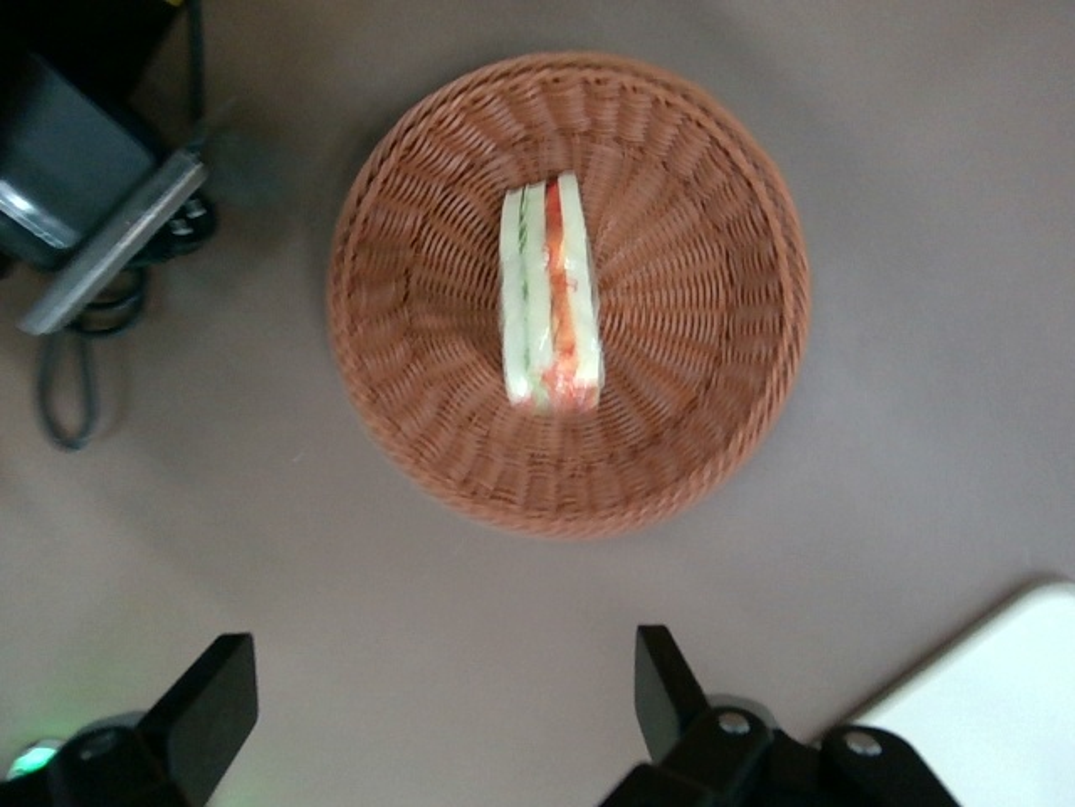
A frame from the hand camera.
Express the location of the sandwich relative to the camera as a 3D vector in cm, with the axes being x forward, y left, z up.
36.8, -0.6, 6.5

